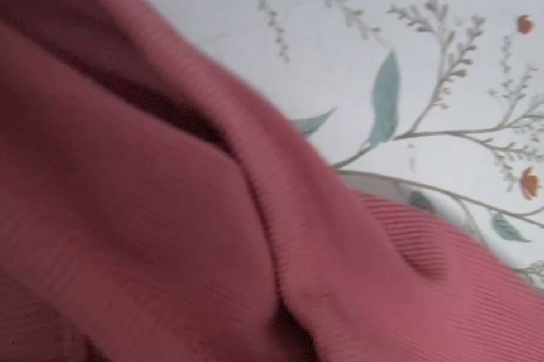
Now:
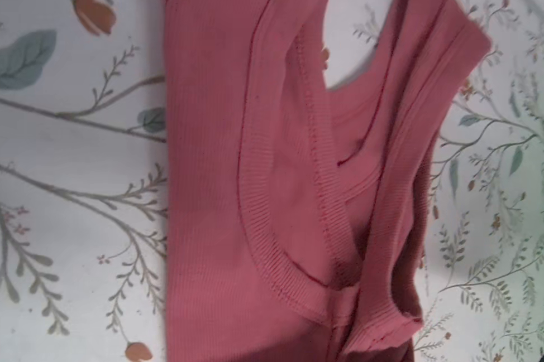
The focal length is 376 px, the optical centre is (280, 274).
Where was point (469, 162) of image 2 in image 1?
out of view
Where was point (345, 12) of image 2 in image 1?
out of view
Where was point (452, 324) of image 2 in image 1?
out of view
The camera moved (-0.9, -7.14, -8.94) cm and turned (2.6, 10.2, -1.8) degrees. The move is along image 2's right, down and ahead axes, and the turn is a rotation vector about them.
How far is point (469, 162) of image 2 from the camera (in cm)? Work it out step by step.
In image 1: out of view, so can't triangulate
Depth by eye ≈ 27.5 cm
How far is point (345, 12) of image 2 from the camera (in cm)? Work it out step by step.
In image 1: out of view, so can't triangulate
Depth by eye ≈ 20.8 cm
